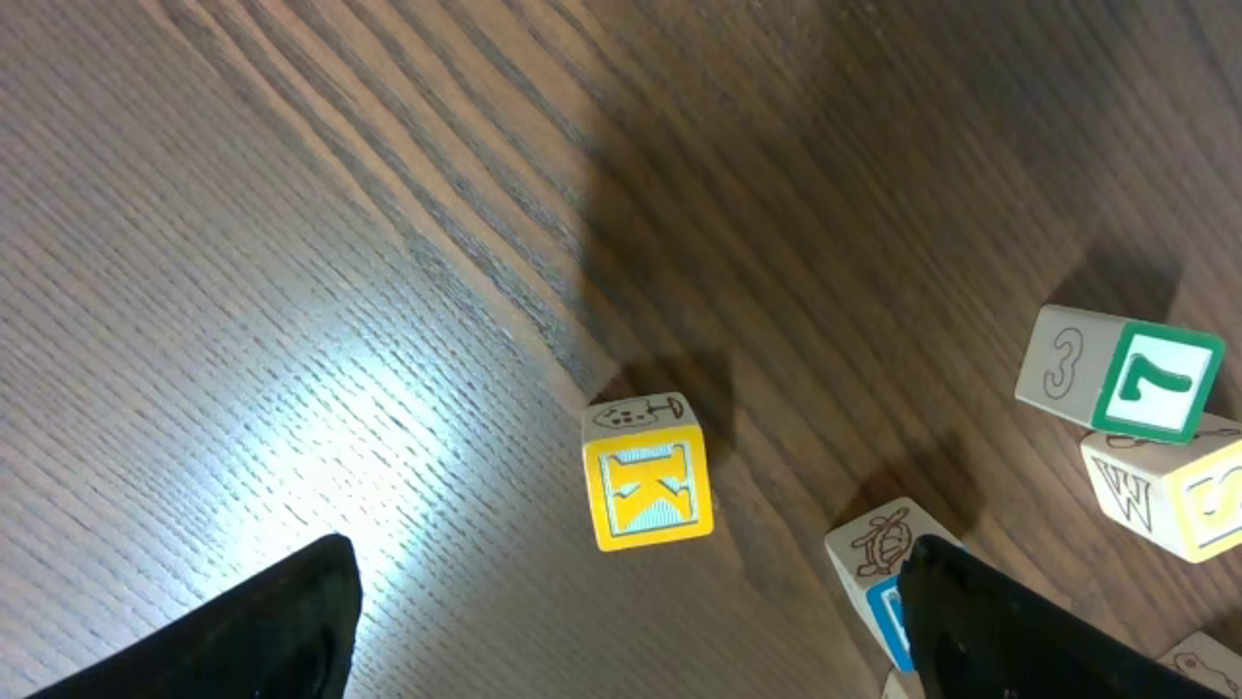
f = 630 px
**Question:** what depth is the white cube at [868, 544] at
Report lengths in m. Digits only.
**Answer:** 0.183

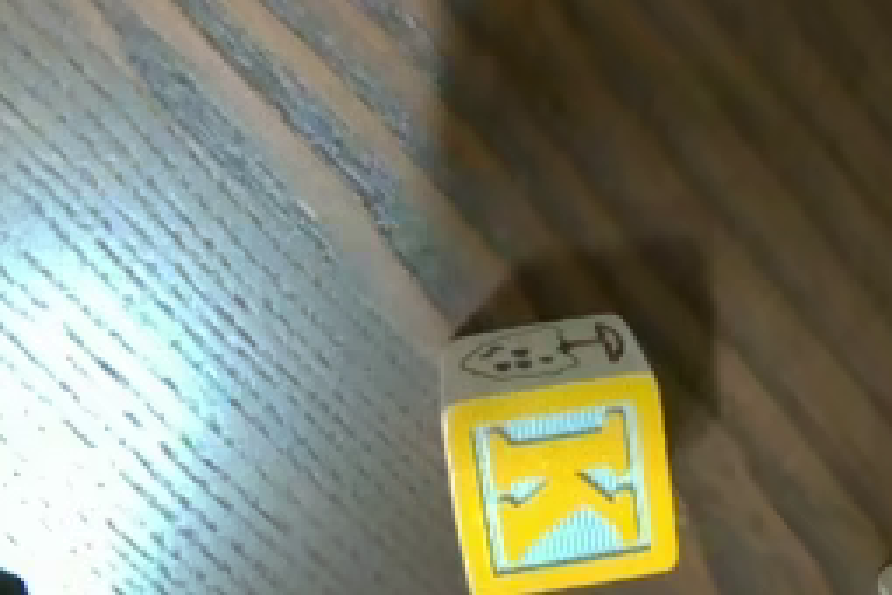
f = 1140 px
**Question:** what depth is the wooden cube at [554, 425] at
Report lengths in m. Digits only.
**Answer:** 0.154

